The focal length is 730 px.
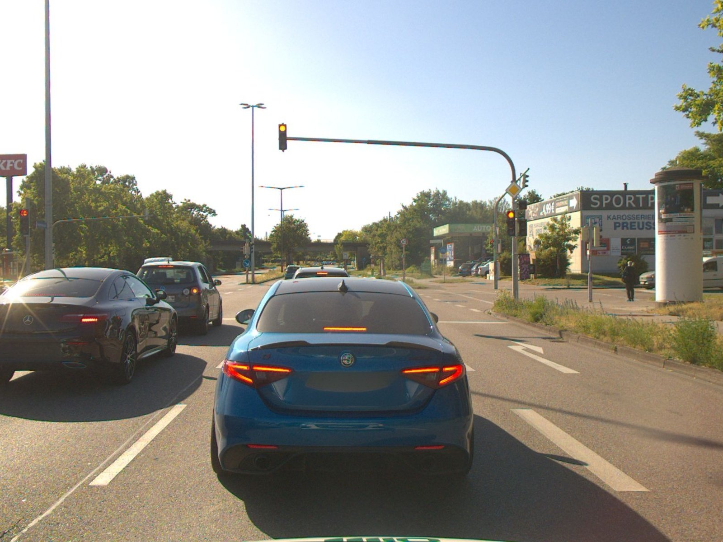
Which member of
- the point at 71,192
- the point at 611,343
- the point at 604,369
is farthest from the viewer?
the point at 71,192

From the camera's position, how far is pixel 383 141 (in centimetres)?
2472

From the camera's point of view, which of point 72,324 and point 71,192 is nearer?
point 72,324

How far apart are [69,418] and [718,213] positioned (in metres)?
58.0

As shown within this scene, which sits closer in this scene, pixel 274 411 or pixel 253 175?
pixel 274 411

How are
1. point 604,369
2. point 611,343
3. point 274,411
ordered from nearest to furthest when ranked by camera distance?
1. point 274,411
2. point 604,369
3. point 611,343

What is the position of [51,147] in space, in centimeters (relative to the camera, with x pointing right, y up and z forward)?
(-1084, 414, 2525)

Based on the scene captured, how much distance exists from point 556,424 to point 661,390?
3.16 m

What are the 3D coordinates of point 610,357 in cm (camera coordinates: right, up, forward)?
(445, -148, 1315)

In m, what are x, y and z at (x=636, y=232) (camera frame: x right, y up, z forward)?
(20.99, 2.79, 56.21)

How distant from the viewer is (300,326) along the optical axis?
16.6 feet

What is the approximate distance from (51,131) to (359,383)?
24.0m

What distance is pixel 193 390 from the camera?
8944 millimetres

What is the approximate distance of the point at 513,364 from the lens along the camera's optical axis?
11924 millimetres

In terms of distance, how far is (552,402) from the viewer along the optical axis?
8.62 metres

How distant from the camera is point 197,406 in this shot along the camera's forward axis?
311 inches

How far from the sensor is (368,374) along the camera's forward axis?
15.0 ft

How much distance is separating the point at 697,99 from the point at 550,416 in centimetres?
2058

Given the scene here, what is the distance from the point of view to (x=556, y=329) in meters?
17.8

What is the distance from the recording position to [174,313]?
1248cm

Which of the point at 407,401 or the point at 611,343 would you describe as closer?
the point at 407,401

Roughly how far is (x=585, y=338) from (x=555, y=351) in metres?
1.95

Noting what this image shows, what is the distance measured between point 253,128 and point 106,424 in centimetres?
5623
